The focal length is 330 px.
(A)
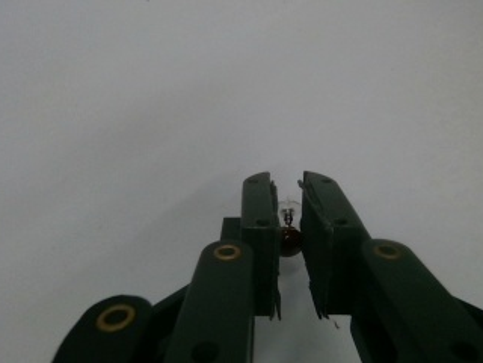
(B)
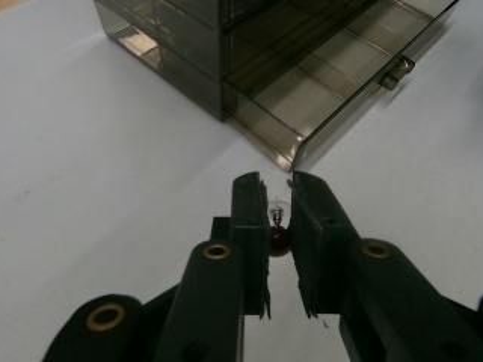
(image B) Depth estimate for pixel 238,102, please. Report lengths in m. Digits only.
0.204

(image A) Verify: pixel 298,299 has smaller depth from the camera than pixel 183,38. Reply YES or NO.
YES

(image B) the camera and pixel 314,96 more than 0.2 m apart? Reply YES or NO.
YES

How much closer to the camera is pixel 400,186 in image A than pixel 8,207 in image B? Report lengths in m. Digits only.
0.056

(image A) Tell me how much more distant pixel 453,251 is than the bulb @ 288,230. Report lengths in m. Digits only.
0.025

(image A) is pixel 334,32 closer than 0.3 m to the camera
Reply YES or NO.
YES

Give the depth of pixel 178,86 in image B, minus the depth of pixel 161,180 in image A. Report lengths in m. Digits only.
0.102

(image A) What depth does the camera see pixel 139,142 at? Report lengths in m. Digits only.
0.139

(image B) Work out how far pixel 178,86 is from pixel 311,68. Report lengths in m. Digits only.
0.104

